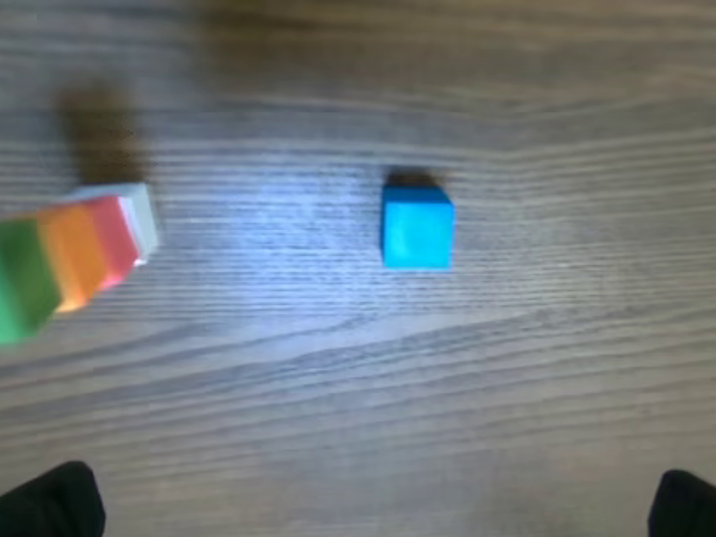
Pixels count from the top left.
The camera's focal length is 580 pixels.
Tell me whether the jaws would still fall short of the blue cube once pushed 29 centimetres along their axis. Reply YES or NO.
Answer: NO
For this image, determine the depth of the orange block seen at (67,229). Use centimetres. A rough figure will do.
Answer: 17 centimetres
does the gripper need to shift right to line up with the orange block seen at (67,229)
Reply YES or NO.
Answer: NO
